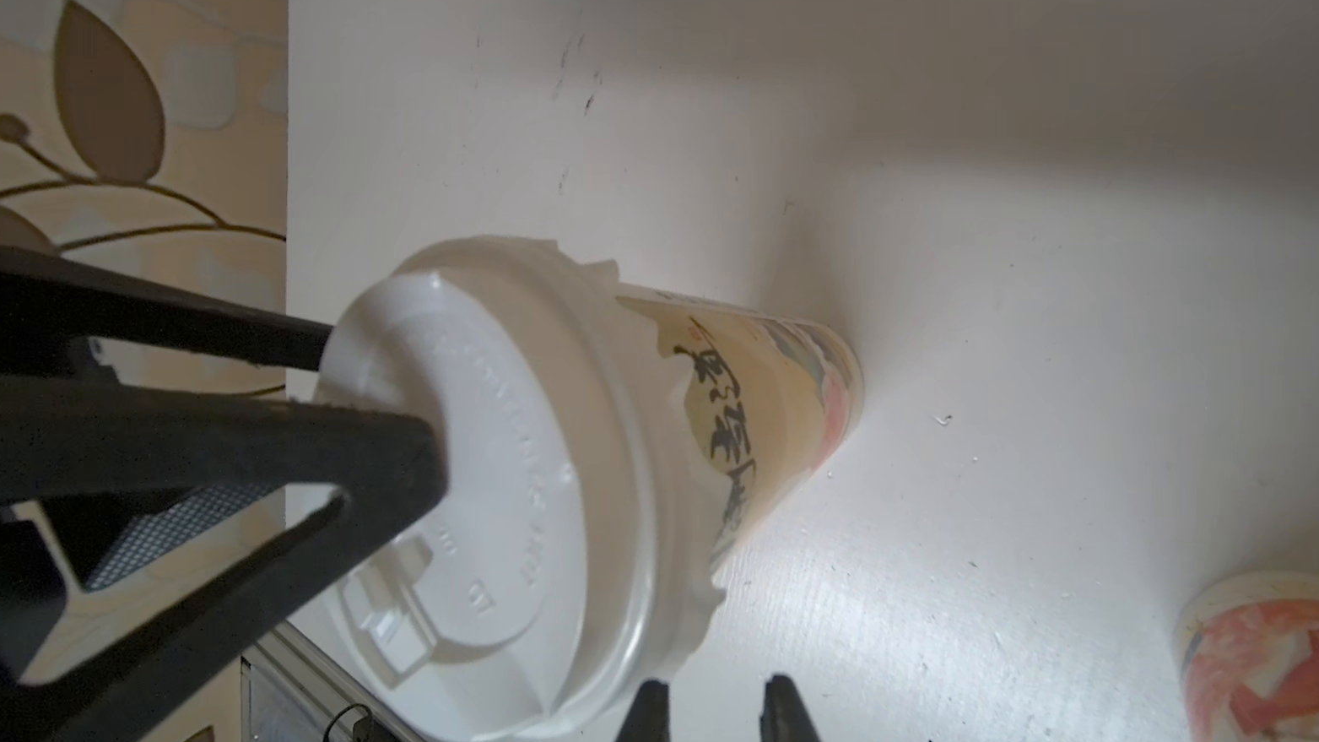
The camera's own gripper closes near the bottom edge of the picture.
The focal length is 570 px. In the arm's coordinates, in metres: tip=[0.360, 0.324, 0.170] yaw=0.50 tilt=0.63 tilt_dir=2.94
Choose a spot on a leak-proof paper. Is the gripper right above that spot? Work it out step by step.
Leak-proof paper: pixel (689, 578)
Going straight down, the gripper lands at: (898, 495)
Gap right in the picture ≈ -0.009 m
Gap up in the picture ≈ 0.017 m (measured parallel to the ground, though from here the point appears below the landing spot)
Picture right, in the arm's axes = (cos(yaw), sin(yaw)) = (cos(0.50), sin(0.50)) = (0.878, 0.479)
Picture up, in the arm's axes = (-sin(yaw), cos(yaw)) = (-0.479, 0.878)
Move = gap right × picture right + gap up × picture up = -0.009 × (0.878, 0.479) + 0.017 × (-0.479, 0.878) = (-0.016, 0.011) m
New position = tip + move = (0.360, 0.324) + (-0.016, 0.011) = (0.344, 0.335) m
Length of the move = √((-0.016)² + 0.011²) = 0.019 m
Lined up (within 0.02 m)? 0.019 < 0.02, so yes
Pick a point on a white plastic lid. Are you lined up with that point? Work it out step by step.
White plastic lid: pixel (496, 465)
Going straight down, the gripper lands at: (898, 495)
Gap right in the picture ≈ -0.039 m
Gap up in the picture ≈ 0.037 m
Picture right, in the arm's axes = (cos(yaw), sin(yaw)) = (cos(0.50), sin(0.50)) = (0.878, 0.479)
Picture up, in the arm's axes = (-sin(yaw), cos(yaw)) = (-0.479, 0.878)
Move = gap right × picture right + gap up × picture up = -0.039 × (0.878, 0.479) + 0.037 × (-0.479, 0.878) = (-0.052, 0.014) m
New position = tip + move = (0.360, 0.324) + (-0.052, 0.014) = (0.308, 0.338) m
Length of the move = √((-0.052)² + 0.014²) = 0.054 m
Lined up (within 0.02 m)? 0.054 ≥ 0.02, so no
